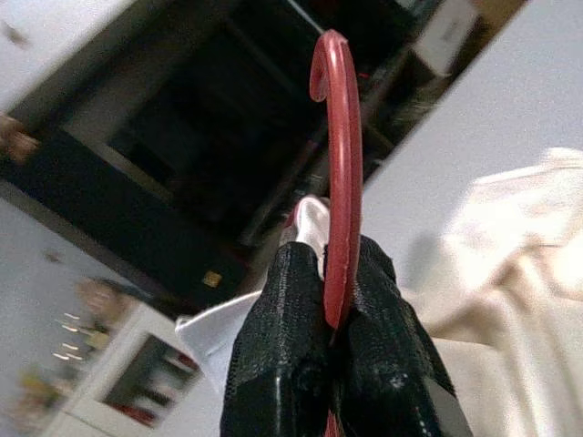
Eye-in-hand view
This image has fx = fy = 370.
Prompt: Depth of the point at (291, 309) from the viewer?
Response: Looks like 6.4 centimetres.

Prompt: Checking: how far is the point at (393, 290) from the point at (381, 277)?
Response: Just about 0.4 centimetres.

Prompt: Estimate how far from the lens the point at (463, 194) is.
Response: I'd estimate 40.0 centimetres.

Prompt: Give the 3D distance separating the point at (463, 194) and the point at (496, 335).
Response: Straight line: 21.3 centimetres.

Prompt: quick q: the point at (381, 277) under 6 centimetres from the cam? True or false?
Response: false

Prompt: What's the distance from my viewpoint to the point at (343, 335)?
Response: 6.4 centimetres from the camera.

